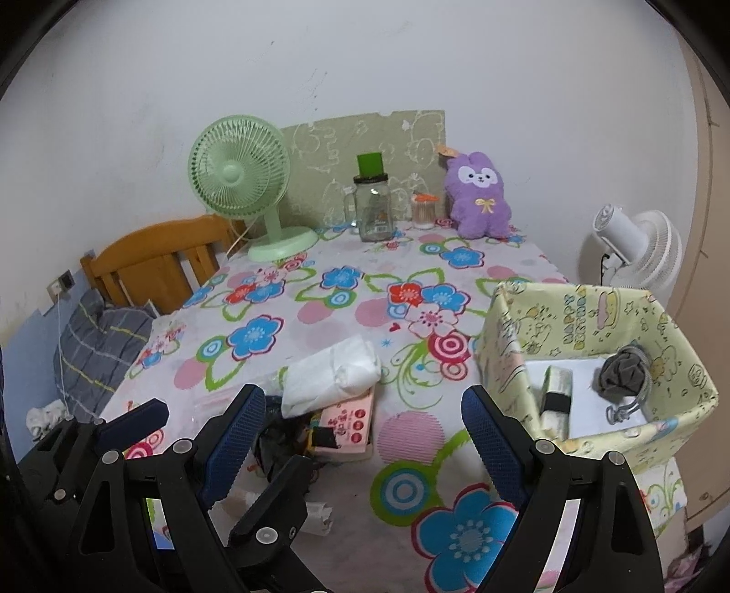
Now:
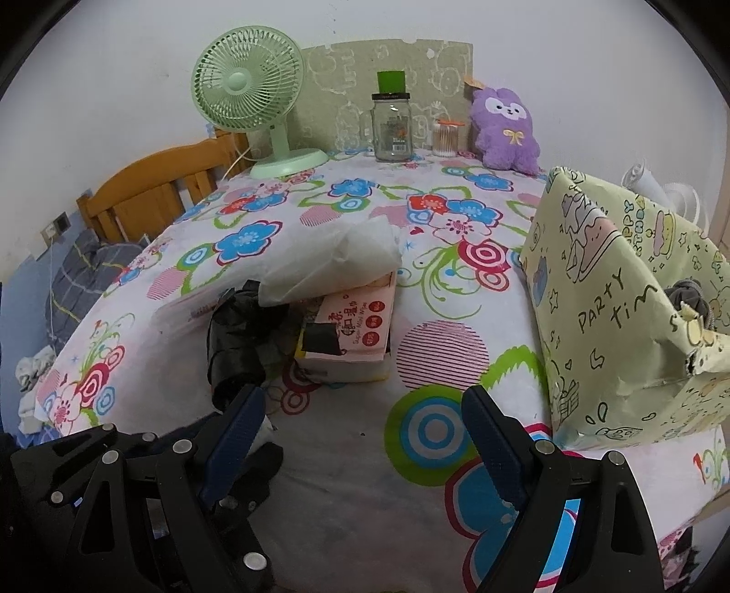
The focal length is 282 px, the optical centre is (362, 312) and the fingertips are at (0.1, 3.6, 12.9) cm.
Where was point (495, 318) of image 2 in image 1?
[452, 405]
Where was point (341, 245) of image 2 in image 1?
[339, 373]
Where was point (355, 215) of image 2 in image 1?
[344, 313]
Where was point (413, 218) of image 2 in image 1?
[392, 313]
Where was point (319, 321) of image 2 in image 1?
[321, 425]
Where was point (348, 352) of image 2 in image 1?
[342, 446]
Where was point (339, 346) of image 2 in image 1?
[336, 443]
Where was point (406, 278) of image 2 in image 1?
[385, 375]
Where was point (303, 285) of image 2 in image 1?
[313, 404]
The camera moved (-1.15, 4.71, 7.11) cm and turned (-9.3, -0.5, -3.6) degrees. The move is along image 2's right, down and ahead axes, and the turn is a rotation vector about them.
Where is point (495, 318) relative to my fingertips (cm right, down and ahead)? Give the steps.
In image 1: (452, 405)
Lens distortion: too large to triangulate
Depth by eye ≈ 18.3 cm
Right of the camera ≈ 9.4 cm
Down from the camera ≈ 0.4 cm
From the fingertips = (right, down, depth) − fingertips = (9.4, 0.4, 18.3) − (0.1, 3.6, 12.9) = (9.3, -3.2, 5.4) cm
Would closing now pinch that exact spot? no
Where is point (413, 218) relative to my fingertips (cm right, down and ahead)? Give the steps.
In image 1: (392, 313)
Lens distortion: too large to triangulate
Depth by eye ≈ 29.5 cm
Right of the camera ≈ 5.6 cm
Down from the camera ≈ -10.4 cm
From the fingertips = (right, down, depth) − fingertips = (5.6, -10.4, 29.5) − (0.1, 3.6, 12.9) = (5.5, -14.0, 16.6) cm
Would closing now pinch that exact spot? no
